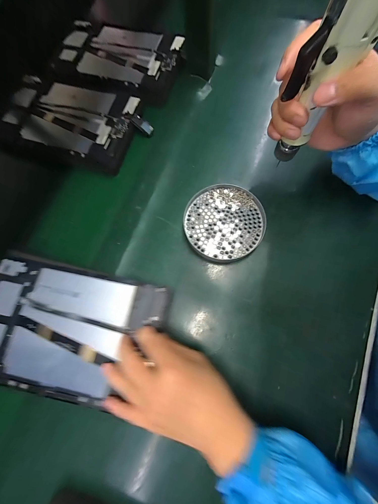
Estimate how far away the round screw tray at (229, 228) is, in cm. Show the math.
Edges: (182, 223), (266, 223)
Actual size ≈ 12.4 cm
Apparent size = 266 − 182 = 84 px
Focal length ≈ 200 px
Distance from the camera = focal length × actual size ÷ apparent size = 200 × 12.4 ÷ 84 = 29.5 cm
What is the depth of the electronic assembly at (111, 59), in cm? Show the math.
Edges: (64, 41), (177, 72)
Actual size ≈ 21.8 cm
Apparent size = √((177 − 64)² + (72 − 41)²) = 117 px
Distance from the camera = focal length × actual size ÷ apparent size = 200 × 21.8 ÷ 117 = 37.3 cm
